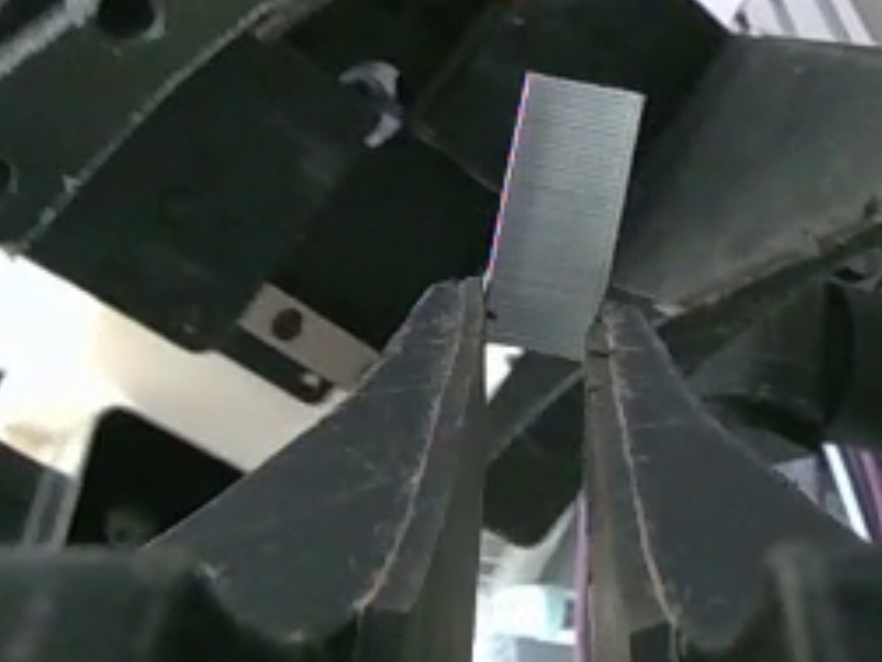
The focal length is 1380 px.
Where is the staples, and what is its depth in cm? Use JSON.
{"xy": [575, 208], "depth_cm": 15.1}
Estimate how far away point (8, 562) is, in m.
0.034
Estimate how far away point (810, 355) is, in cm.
49.1
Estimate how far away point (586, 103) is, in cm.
15.1
